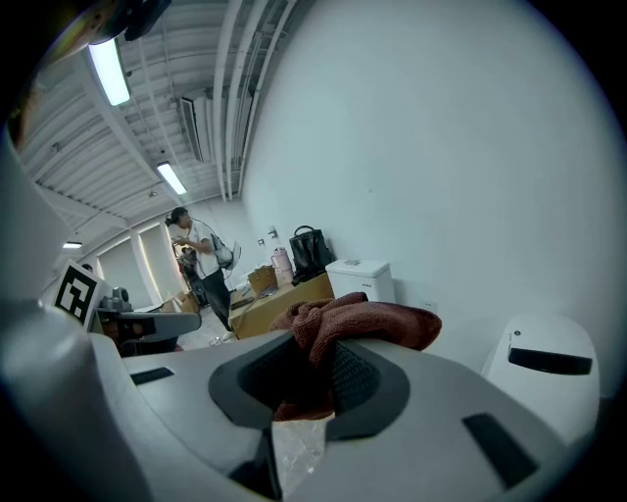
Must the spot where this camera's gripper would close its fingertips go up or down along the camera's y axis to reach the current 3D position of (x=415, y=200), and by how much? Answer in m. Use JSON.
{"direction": "up", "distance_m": 0.261}

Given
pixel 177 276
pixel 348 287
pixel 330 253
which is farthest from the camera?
pixel 177 276

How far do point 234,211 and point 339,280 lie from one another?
408.1 centimetres

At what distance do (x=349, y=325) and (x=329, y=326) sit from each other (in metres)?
0.01

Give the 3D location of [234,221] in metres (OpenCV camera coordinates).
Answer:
(-2.210, -0.865, 3.829)

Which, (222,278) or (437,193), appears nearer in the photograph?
(437,193)

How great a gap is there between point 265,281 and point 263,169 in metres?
1.58

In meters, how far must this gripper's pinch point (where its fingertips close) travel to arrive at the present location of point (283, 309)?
0.82

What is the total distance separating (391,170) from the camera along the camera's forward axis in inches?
21.65

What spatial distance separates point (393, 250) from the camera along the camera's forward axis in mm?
680

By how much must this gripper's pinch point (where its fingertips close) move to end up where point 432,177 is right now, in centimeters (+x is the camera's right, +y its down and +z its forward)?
(44.7, -32.6, 31.7)

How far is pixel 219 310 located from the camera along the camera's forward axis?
4.845 ft

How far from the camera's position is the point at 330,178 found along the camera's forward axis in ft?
2.89

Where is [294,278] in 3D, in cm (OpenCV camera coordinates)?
(-13.2, 19.0, 101.8)

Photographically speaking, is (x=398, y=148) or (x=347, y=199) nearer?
(x=398, y=148)

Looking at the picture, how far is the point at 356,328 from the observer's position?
0.09 m

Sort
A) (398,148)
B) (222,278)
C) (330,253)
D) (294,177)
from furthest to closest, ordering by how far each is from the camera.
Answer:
1. (222,278)
2. (294,177)
3. (330,253)
4. (398,148)

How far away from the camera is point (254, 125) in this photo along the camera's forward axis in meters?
1.62

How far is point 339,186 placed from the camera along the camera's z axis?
843mm

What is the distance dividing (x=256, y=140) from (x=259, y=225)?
1641 millimetres

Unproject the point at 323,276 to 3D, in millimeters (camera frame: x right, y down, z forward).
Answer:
(72, 164, 987)

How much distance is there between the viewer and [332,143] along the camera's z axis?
2.478ft

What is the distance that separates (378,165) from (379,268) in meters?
0.47

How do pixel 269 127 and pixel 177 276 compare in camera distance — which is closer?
pixel 269 127

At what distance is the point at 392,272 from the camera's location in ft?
2.36

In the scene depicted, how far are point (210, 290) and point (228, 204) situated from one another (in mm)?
3192

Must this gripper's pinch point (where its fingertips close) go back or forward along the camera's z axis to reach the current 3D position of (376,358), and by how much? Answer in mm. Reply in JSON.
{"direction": "back", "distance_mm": 43}
